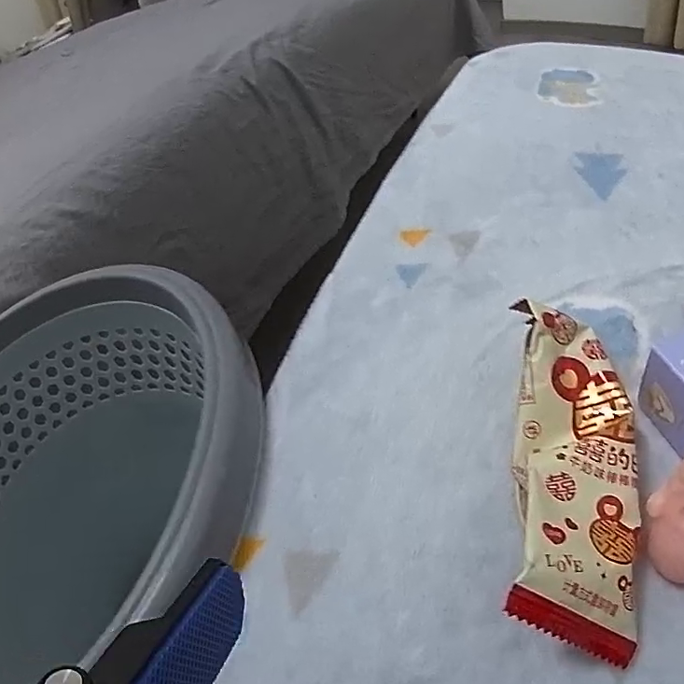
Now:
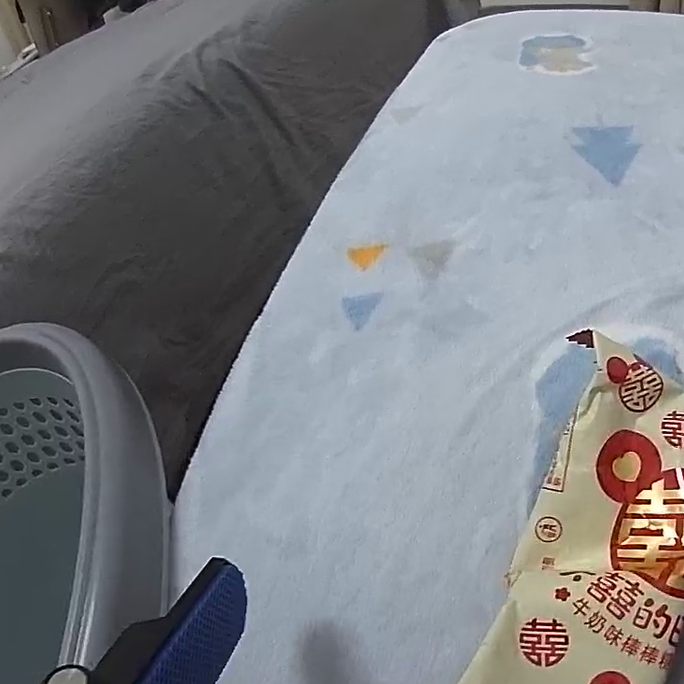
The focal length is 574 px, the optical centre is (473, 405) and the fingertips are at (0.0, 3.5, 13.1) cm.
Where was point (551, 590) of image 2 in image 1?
[553, 456]
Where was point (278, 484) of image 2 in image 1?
[348, 385]
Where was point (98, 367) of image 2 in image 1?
[206, 298]
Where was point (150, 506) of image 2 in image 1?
[253, 395]
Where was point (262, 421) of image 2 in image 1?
[336, 343]
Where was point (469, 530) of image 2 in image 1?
[483, 416]
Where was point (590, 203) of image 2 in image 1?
[582, 212]
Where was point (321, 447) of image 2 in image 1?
[380, 362]
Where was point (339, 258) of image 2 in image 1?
[393, 236]
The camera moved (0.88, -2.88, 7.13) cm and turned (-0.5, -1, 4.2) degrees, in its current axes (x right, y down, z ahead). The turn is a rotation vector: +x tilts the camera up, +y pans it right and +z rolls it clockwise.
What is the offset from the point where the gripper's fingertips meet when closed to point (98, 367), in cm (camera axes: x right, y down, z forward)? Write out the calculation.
Match in image 1: (206, 298)
Lens distortion: too large to triangulate
Estimated depth ≈ 16.6 cm
Right of the camera ≈ -12.9 cm
Down from the camera ≈ -1.3 cm
Offset = (right, down, depth) − fingertips = (-12.9, -1.3, 16.6) − (0.0, 3.5, 13.1) = (-12.9, -4.8, 3.5) cm
Would closing now pinch that exact spot? no
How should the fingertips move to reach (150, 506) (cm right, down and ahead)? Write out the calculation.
Match in image 1: (253, 395)
Lens distortion: too large to triangulate
Estimated depth ≈ 14.1 cm
Right of the camera ≈ -9.1 cm
Down from the camera ≈ 2.8 cm
Offset = (right, down, depth) − fingertips = (-9.1, 2.8, 14.1) − (0.0, 3.5, 13.1) = (-9.1, -0.7, 1.0) cm
Would closing now pinch that exact spot? no
